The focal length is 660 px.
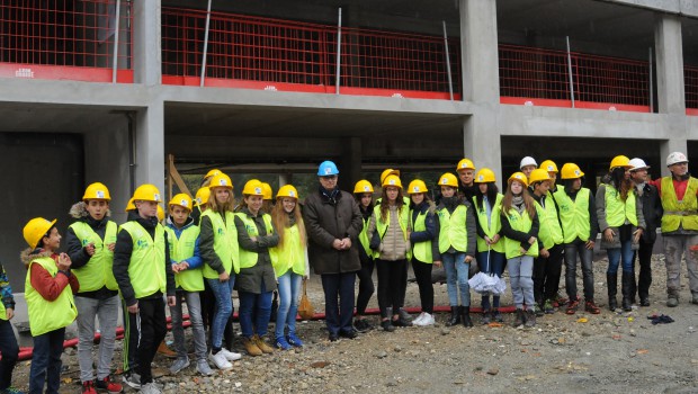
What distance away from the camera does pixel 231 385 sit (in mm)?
5855

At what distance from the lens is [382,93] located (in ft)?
37.6

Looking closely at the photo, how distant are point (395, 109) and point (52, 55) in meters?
6.41

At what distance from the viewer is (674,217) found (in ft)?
28.3

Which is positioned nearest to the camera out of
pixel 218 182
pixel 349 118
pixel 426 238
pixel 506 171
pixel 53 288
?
pixel 53 288

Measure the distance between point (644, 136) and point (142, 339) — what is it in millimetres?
11991

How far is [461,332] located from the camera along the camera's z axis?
24.8 ft

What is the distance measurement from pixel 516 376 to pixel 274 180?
1344cm

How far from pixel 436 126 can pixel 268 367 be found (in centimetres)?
841

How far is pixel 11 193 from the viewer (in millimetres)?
12156

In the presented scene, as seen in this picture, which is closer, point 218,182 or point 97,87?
point 218,182

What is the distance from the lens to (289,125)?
13.0 meters

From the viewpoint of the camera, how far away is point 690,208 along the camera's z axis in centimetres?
857

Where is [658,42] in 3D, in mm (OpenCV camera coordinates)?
(6844, -3428, 14578)

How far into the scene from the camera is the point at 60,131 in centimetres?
1183

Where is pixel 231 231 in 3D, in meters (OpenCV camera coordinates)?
(-1.16, 0.34, 6.48)

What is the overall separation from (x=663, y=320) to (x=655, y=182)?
203 cm

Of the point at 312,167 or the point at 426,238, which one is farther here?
the point at 312,167

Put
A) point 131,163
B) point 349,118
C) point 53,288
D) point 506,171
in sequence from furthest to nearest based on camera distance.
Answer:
point 506,171 → point 349,118 → point 131,163 → point 53,288

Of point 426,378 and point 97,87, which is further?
point 97,87

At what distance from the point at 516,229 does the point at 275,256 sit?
9.29ft

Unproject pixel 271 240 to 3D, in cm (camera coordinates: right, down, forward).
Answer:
(-79, 44, 672)

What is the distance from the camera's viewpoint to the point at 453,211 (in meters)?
7.83
